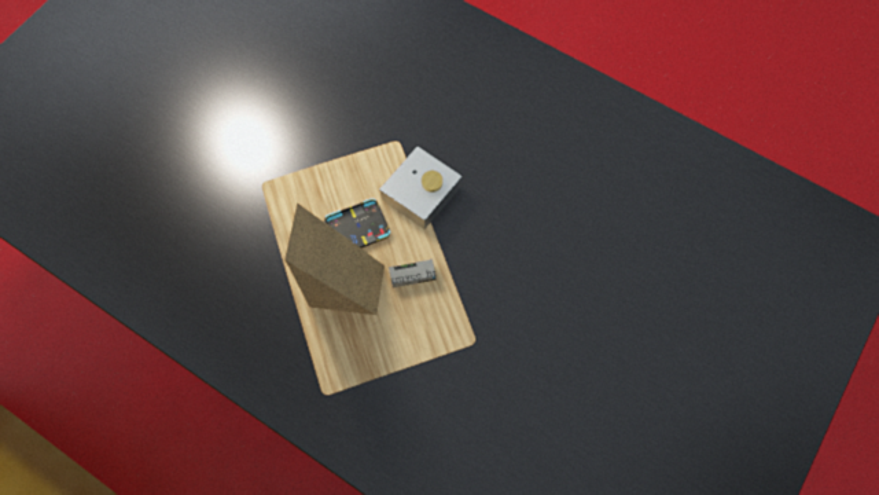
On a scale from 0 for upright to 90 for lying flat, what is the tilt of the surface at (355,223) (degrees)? About 90°.
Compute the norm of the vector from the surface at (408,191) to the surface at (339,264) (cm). About 17.5 centimetres.
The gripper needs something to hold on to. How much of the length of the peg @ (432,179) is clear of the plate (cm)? About 0.9 centimetres.
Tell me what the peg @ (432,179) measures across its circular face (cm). About 3.3 centimetres.
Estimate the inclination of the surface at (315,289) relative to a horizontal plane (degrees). About 90°.
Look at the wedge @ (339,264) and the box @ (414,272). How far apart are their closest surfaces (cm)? About 0.8 centimetres.
